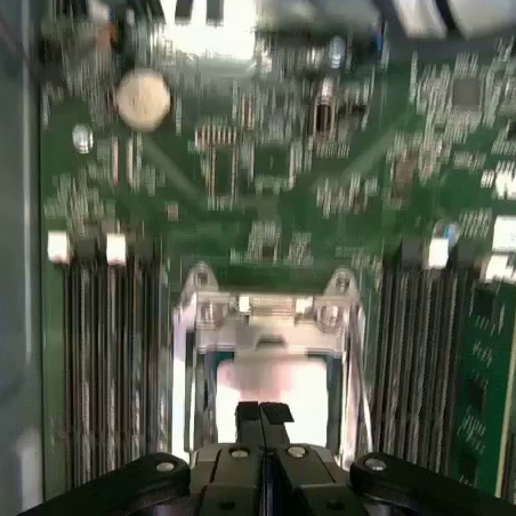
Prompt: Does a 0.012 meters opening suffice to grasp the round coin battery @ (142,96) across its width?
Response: Nope

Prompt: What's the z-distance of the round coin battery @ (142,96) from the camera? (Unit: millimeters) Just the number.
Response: 175

